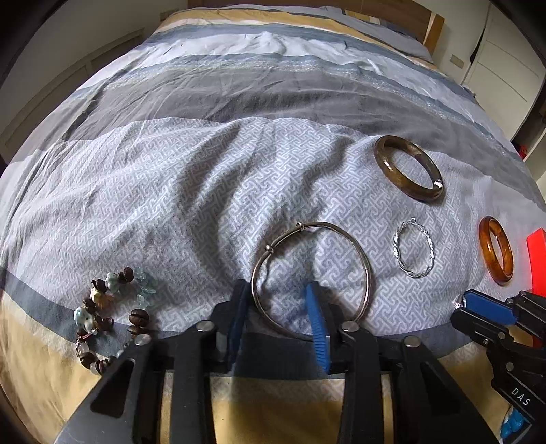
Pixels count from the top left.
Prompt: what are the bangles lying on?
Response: the bedspread

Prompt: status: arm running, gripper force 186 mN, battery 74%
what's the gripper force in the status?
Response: 186 mN

Prompt: in the picture how much farther away the point at (232, 68) is than the made bed at (238, 164)
Response: Approx. 9.8 cm.

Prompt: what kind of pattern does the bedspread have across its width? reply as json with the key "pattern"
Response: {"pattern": "stripes"}

Prompt: Which is the far one, the point at (422, 137) or the point at (112, 238)?
Response: The point at (422, 137).

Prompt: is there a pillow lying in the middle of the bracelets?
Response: no, there isn't

Prompt: If I'm looking through this camera, how far away is the point at (203, 83)?
Response: Approx. 20.1 cm.

